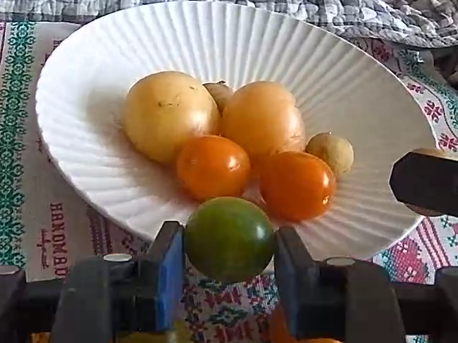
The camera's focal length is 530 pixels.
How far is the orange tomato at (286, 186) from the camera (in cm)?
23.7
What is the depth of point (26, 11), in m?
0.344
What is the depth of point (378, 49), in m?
0.424
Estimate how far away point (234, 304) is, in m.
0.218
